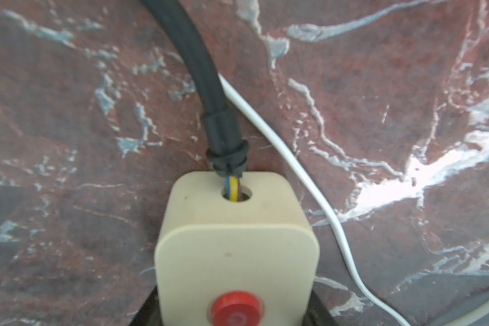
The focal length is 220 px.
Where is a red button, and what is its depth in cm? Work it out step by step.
Location: (236, 313)
Opposite edges: (211, 315), (261, 312)
Size in the image = √((261 - 211)² + (315 - 312)²) = 50 px
Actual size ≈ 1.5 cm
Depth = focal length · actual size / size in the image = 220 · 1.5 / 50 = 6.6 cm
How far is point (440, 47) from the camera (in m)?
0.075
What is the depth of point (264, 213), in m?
0.063
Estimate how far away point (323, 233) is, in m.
0.101
